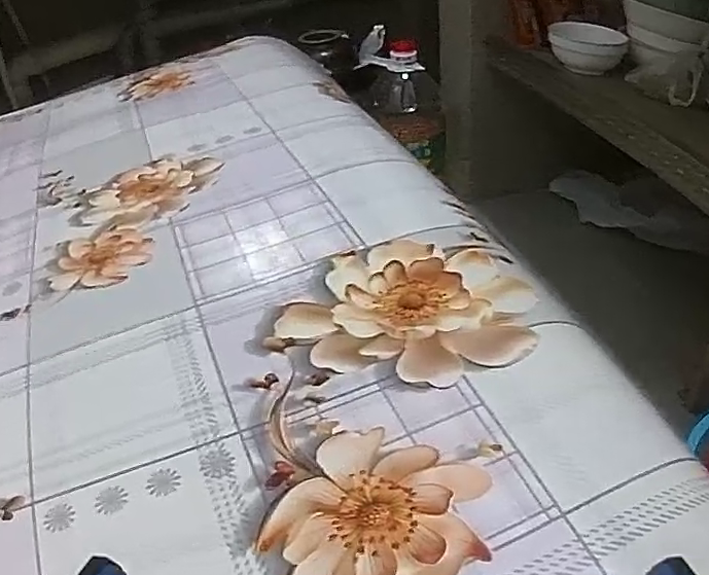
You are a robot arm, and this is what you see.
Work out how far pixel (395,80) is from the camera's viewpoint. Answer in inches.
43.8 inches.
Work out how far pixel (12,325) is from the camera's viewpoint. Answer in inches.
13.4 inches.
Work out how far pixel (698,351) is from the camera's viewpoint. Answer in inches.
35.9 inches.
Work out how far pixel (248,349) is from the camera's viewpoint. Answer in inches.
12.0 inches.
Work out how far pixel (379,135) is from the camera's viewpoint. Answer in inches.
19.5 inches.
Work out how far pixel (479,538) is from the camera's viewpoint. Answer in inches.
8.4 inches.
